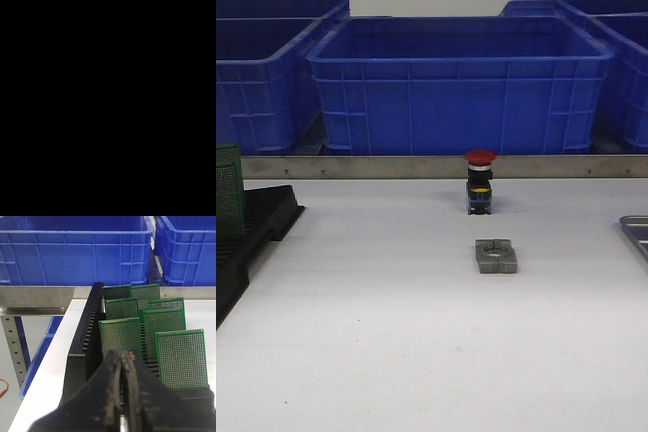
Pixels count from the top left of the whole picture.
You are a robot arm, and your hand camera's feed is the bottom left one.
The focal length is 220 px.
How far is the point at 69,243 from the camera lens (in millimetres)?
535

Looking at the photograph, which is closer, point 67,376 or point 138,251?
point 67,376

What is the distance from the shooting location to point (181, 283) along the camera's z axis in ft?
1.94

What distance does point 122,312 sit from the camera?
0.39 m

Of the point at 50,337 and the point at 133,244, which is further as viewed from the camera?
the point at 50,337

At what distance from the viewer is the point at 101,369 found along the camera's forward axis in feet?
0.33

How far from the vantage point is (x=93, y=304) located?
372 mm

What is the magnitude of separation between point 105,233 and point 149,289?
18.8 centimetres

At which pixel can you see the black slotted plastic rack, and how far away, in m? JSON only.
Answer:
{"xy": [80, 351], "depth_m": 0.261}

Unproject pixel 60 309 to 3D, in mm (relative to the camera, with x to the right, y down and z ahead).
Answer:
(-139, -44, 652)

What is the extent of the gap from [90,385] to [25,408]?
263 mm

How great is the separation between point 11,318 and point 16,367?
0.24 m

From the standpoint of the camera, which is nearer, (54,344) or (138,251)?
(54,344)

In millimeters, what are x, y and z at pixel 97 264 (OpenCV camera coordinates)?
(-26, -153, 569)

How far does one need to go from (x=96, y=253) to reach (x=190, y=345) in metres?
0.36

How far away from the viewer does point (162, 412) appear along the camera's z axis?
0.208ft

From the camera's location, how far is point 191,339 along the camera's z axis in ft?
0.90

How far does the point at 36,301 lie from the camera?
0.64m
